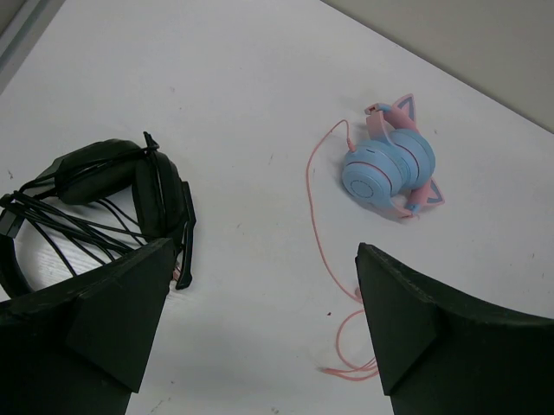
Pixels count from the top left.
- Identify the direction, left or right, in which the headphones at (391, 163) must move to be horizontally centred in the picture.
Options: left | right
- left
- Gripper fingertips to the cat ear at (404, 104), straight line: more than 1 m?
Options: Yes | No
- No
